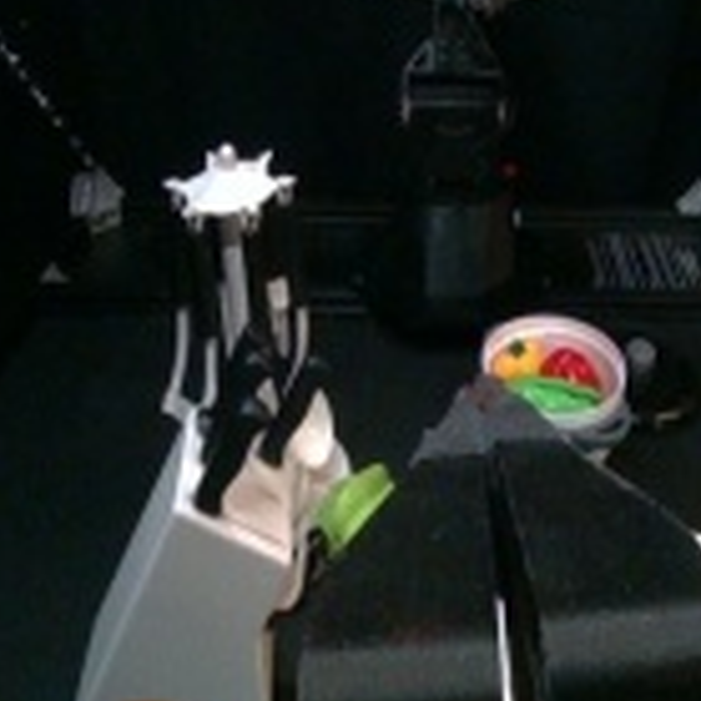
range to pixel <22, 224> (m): 0.865
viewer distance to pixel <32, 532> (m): 0.604
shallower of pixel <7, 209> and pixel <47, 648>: pixel <47, 648>
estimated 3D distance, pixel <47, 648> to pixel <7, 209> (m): 0.425
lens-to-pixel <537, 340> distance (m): 0.660
